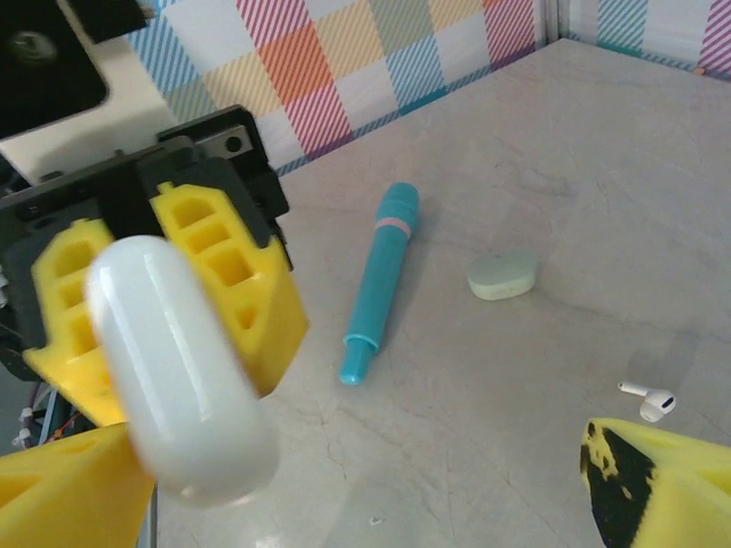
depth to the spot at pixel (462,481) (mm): 300
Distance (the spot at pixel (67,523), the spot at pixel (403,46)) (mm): 743
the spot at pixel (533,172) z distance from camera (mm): 499
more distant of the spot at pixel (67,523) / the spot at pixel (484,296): spot at pixel (484,296)
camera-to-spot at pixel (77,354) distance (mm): 104
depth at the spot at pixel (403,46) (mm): 689
